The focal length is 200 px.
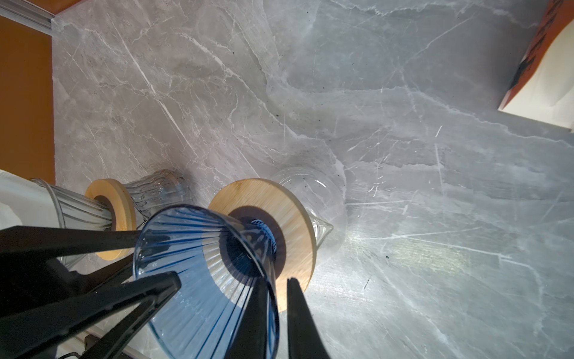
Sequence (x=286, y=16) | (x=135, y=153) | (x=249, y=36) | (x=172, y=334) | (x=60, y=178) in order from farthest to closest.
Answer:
(x=60, y=178), (x=135, y=153), (x=249, y=36), (x=286, y=16), (x=172, y=334)

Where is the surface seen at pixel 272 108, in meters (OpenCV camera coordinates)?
(-0.011, -0.086, 0.282)

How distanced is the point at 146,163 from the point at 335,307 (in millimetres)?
395

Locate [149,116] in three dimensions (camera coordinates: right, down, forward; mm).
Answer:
(-247, -101, 381)

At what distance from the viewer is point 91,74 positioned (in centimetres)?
45.2

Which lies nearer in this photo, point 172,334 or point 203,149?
point 172,334

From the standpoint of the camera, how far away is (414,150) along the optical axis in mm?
218

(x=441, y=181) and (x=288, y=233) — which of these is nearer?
(x=288, y=233)

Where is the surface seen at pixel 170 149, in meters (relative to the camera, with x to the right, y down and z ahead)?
(-0.197, -0.040, 0.362)

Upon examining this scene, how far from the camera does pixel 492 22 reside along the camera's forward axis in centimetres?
19.1

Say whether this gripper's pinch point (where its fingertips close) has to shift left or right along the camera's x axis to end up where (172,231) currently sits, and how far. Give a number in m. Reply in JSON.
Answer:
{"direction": "left", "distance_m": 0.067}

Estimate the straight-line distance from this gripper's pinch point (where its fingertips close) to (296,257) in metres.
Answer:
0.05

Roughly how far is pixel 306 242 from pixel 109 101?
51.6 centimetres

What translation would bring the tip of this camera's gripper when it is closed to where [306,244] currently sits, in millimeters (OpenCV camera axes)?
(20, -4, 47)

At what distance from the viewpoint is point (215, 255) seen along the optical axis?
0.15 metres

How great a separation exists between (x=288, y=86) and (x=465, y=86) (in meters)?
0.19

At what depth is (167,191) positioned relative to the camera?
0.30 meters

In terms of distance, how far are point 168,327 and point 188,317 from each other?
0.01 m

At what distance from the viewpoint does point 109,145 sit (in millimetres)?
434

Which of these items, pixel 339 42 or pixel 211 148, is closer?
pixel 339 42

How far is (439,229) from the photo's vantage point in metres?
0.21

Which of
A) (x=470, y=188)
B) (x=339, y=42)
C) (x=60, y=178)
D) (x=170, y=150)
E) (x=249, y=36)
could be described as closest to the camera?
(x=470, y=188)

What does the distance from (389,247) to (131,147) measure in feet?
1.56

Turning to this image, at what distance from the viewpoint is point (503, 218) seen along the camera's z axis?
191mm

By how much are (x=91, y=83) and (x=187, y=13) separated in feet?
0.99

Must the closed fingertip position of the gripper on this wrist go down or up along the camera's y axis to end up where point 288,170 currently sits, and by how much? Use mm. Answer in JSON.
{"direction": "up", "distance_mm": 54}

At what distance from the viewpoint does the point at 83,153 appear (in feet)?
1.56
